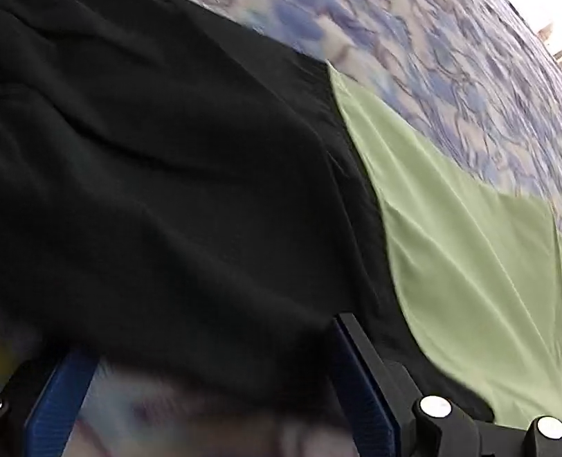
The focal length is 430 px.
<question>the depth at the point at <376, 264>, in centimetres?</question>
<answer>16.9 cm</answer>
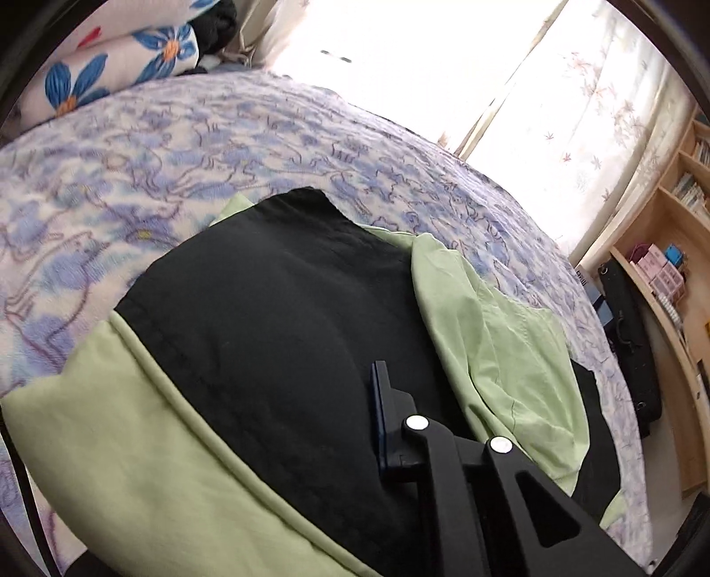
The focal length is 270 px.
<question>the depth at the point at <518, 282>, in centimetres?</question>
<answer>40.9 cm</answer>
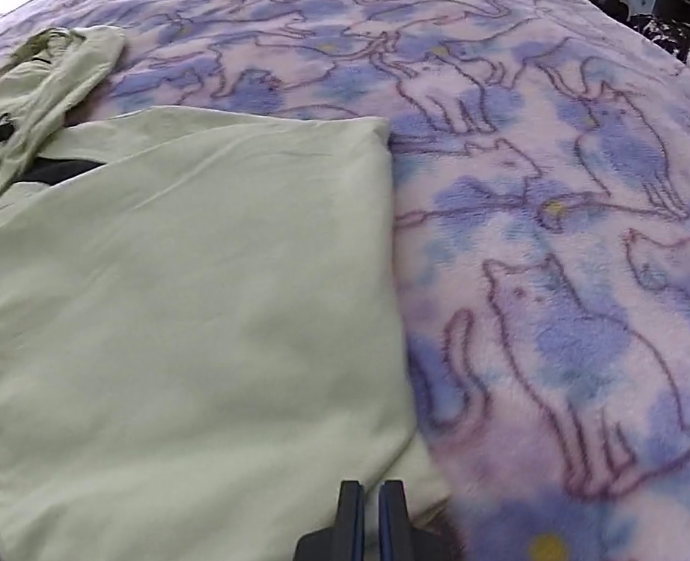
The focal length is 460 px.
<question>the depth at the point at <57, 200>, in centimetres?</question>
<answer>22.4 cm</answer>
